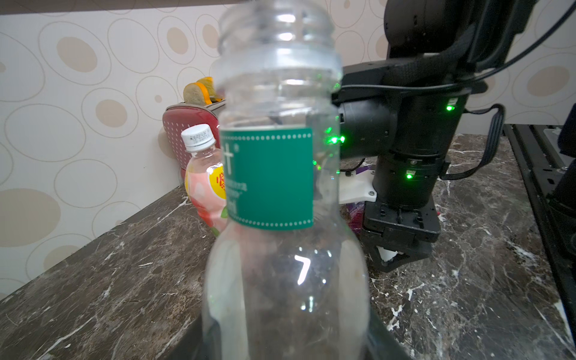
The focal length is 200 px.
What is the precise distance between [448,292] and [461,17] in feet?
0.855

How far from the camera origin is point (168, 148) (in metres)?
0.581

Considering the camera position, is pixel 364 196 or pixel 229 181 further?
pixel 364 196

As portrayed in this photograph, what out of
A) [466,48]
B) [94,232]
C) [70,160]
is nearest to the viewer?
[466,48]

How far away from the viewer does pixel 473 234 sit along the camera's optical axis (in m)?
0.291

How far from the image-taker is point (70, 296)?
13.08 inches

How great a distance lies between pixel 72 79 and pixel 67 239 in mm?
318

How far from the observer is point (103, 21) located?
1.418 ft

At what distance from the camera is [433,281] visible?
25.0cm

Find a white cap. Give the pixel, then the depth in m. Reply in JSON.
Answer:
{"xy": [198, 136], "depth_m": 0.206}

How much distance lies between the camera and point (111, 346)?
258mm

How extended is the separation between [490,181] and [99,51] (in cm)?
82.5

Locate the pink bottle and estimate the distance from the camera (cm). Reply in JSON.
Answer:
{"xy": [205, 187], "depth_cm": 21.4}

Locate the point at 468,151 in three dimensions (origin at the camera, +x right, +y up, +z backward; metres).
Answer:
(0.412, 0.059, -0.454)

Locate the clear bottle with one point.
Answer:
(280, 174)

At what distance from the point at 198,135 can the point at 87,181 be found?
0.440 meters

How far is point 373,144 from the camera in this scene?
0.152 meters

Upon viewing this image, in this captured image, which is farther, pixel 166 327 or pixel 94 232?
pixel 94 232

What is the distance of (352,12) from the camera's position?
1.896 feet

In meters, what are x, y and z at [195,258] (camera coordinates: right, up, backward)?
(-0.156, -0.129, -0.349)
